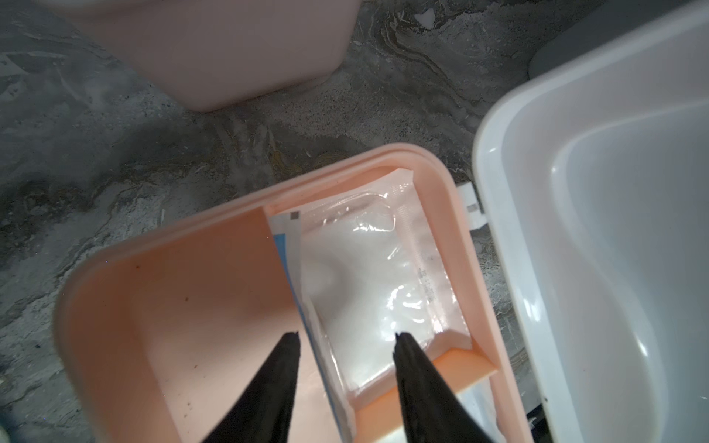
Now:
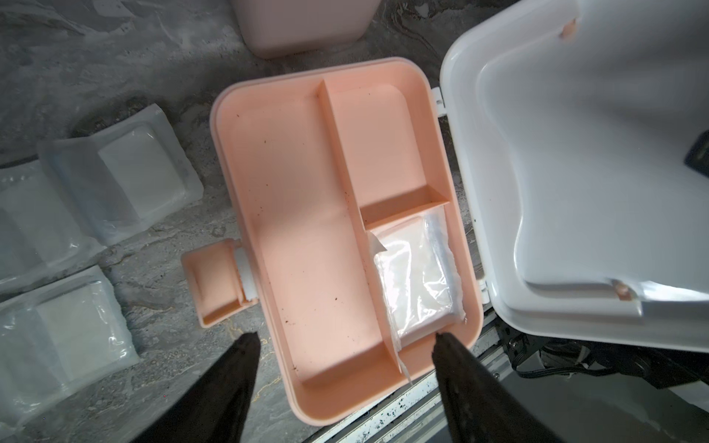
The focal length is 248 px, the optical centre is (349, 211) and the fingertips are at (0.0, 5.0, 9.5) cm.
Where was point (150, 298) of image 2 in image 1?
[64, 440]
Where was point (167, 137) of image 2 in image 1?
[72, 234]
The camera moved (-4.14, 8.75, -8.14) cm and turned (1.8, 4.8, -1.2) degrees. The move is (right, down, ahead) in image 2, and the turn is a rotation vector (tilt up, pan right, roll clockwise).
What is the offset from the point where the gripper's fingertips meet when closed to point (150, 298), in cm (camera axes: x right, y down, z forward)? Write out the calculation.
In image 1: (64, 440)
Lens distortion: small
Corrected for the turn = (64, 440) rotated by (-1.8, -4.8, 1.2) degrees = (-6, 475)
Shift in y = 475 - 298 = 177 px
Pixels from centre = 475 - 211 = 264 px
Depth = (focal length × move down - pixels from centre × move ahead) / shift = (248 × 8.75 - 264 × (-8.14)) / 177 = (2170 - (-2148.96)) / 177 = 4318.96 / 177 = 24.4 cm
Right of the camera ≈ -19.6 cm
Down from the camera ≈ 8.1 cm
From the fingertips = (right, down, depth) - fingertips = (-19.6, 8.1, 24.4) - (0.0, 5.0, 9.5) = (-19.6, 3.1, 14.9) cm
Between the fingers? no
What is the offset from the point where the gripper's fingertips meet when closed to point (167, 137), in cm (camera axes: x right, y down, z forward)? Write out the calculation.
In image 1: (72, 234)
Lens distortion: small
Corrected for the turn = (72, 234) rotated by (-1.8, -4.8, 1.2) degrees = (19, 238)
Shift in x = 19 - 167 = -148 px
Pixels from centre = 19 - 349 = -330 px
Depth = (focal length × move right - pixels from centre × move ahead) / shift = (248 × (-4.14) - (-330) × (-8.14)) / (-148) = (-1026.72 - 2686.2) / (-148) = -3712.92 / (-148) = 25.1 cm
Right of the camera ≈ -18.5 cm
Down from the camera ≈ -6.9 cm
From the fingertips = (right, down, depth) - fingertips = (-18.5, -6.9, 25.1) - (0.0, 5.0, 9.5) = (-18.5, -11.9, 15.6) cm
Between the fingers? no
